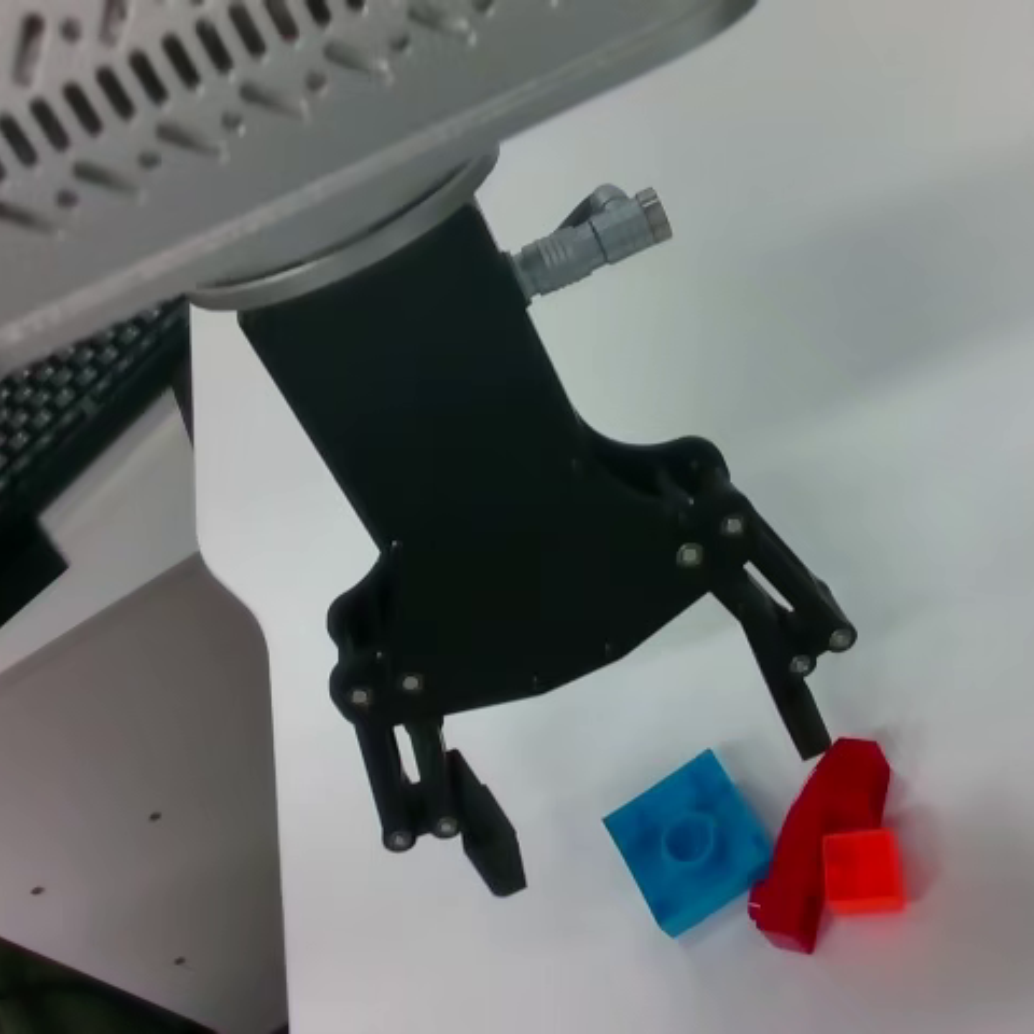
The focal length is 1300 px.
Q1. need width of the small red block at (860, 860)
Report lengths in inches. Digits only.
A1. 0.6

Q2. In the actual world, the black keyboard at (9, 451) is how far from the small red block at (860, 860), in inches? Digits only.
A2. 27.4

Q3. Is it the small red block at (860, 860) or the black keyboard at (9, 451) that's farther from the camera?
A3. black keyboard

